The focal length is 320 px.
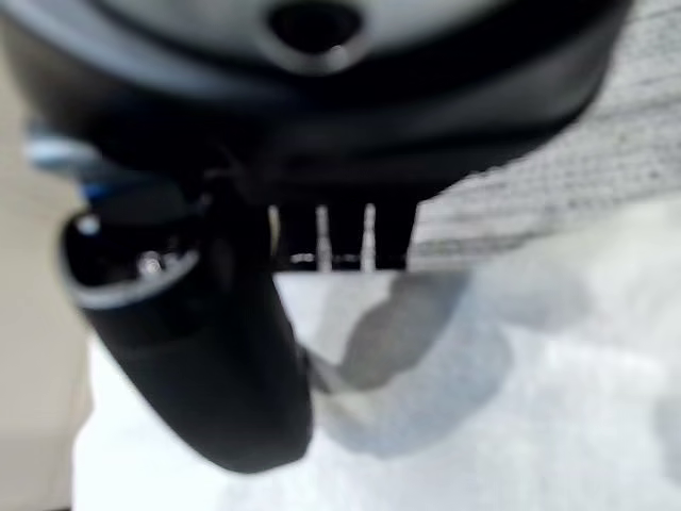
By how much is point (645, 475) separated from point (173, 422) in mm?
130

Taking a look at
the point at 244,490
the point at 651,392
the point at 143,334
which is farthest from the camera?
the point at 244,490

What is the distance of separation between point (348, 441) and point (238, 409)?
0.08 metres

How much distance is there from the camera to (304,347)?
141 mm

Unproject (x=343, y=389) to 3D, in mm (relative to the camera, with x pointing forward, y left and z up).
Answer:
(137, -2, -53)

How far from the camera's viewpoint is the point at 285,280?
0.513 ft

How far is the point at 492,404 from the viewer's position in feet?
0.38

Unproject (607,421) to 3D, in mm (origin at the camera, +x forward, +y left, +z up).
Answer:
(101, -85, -49)

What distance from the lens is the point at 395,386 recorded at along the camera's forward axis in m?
0.13

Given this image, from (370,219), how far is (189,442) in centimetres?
8.5

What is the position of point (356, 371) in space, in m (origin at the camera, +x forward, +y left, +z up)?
(0.137, -0.008, -0.045)

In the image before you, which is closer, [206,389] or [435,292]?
[206,389]

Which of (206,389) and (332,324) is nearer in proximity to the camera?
(206,389)

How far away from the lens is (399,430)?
124 mm

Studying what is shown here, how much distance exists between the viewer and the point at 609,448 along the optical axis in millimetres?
98

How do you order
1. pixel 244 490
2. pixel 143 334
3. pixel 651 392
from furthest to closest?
pixel 244 490
pixel 651 392
pixel 143 334

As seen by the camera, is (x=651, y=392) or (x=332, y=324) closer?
(x=651, y=392)

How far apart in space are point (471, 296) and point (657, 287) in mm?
57

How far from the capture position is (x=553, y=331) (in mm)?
114

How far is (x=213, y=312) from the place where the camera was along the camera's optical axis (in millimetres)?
55

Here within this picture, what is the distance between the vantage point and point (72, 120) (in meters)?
0.05

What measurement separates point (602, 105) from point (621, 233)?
0.468 feet

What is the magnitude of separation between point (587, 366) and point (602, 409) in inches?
0.52
